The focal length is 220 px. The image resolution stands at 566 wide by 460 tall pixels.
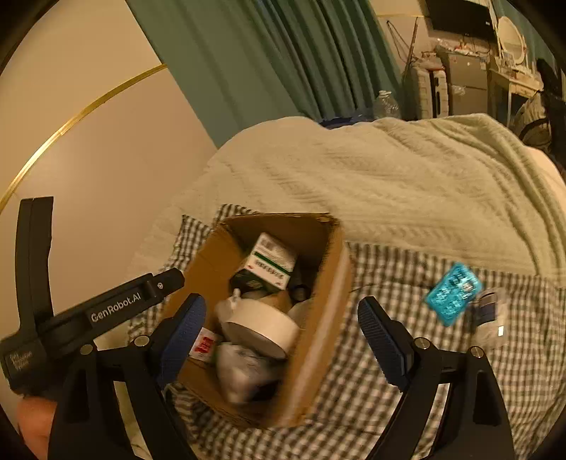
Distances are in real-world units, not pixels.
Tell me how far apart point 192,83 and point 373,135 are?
2.657ft

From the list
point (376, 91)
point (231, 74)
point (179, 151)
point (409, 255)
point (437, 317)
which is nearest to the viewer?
point (437, 317)

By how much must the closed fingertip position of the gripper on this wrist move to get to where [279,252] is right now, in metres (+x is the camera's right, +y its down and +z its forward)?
(-0.007, -0.013, 0.218)

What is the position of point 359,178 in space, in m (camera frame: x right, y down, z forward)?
(0.178, -0.136, 0.470)

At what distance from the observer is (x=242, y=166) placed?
0.630 metres

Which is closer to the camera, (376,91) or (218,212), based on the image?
(218,212)

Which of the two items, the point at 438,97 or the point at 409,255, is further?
the point at 438,97

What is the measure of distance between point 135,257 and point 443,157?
825 millimetres

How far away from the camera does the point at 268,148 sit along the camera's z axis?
64.2 centimetres

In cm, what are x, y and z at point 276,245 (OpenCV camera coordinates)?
(-1.1, 1.3, 34.9)

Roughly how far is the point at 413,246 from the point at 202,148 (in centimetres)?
79.0

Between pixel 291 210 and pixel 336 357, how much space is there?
313 millimetres

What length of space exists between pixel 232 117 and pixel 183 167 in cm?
48.5

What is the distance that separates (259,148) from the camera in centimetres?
65.7

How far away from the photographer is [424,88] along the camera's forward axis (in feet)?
3.495

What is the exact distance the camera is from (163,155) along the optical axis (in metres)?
0.621

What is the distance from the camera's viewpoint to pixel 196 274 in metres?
0.322

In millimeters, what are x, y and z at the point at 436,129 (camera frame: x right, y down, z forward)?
(471, -331, 483)

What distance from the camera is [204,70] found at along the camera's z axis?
77.5cm

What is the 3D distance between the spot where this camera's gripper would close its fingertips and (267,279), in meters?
0.198

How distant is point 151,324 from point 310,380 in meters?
0.311

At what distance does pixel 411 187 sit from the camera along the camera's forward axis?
0.413m

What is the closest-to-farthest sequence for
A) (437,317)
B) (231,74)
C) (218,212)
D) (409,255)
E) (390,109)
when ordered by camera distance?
1. (437,317)
2. (409,255)
3. (218,212)
4. (231,74)
5. (390,109)

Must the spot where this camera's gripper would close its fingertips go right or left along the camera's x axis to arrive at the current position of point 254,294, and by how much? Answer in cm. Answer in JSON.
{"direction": "left", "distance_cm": 4.9}

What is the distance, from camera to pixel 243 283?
0.354m

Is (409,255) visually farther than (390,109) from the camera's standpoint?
No

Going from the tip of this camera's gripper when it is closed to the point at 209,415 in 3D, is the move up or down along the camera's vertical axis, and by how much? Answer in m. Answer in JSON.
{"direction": "down", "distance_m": 0.247}
